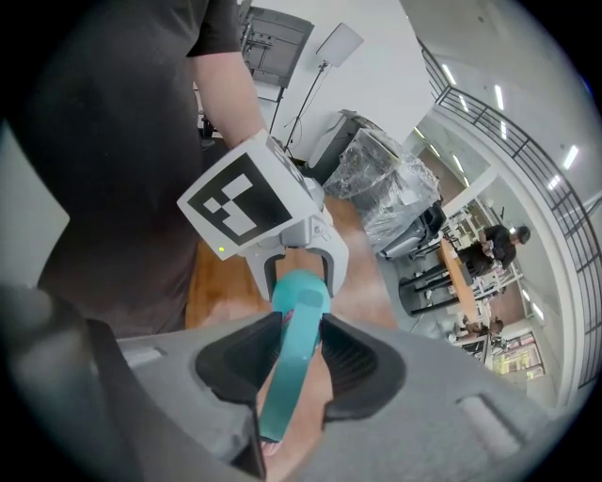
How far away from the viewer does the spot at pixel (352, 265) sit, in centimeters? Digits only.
45.4
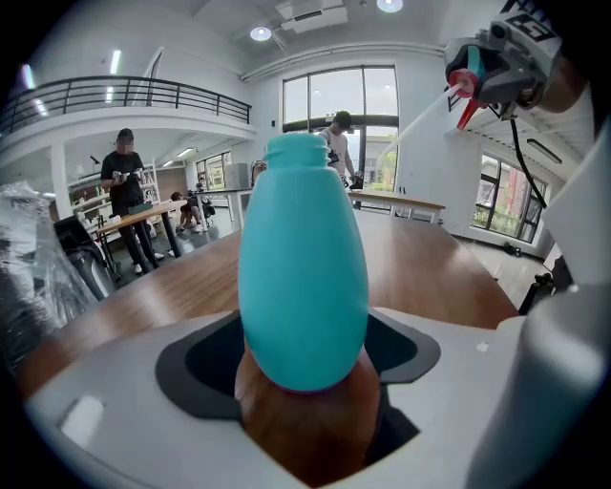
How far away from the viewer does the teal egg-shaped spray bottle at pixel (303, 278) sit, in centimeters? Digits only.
7.2
